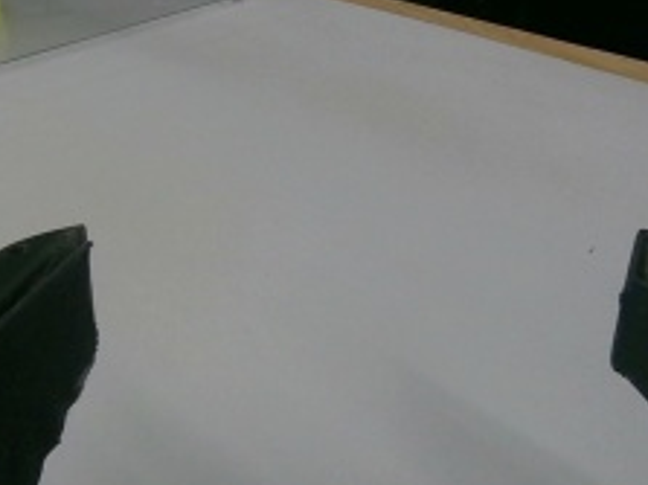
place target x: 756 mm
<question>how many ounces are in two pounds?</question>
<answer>32 ounces</answer>
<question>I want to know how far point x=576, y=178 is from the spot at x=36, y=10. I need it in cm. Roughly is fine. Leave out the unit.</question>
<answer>32</answer>
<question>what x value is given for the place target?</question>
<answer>the place target x is 756 mm.</answer>
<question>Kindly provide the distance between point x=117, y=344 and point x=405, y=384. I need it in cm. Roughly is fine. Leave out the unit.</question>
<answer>9</answer>
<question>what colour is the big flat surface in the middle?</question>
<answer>it's a plain white or light grey.</answer>
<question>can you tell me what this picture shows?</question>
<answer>it shows a mostly bare, pale flat surface seen between two gripper fingers, with a light brown edge and a dark area at the top right.</answer>
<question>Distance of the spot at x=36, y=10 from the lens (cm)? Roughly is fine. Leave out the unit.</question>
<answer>37</answer>
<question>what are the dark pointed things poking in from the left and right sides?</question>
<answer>they look like the fingers of the gripper holding the camera.</answer>
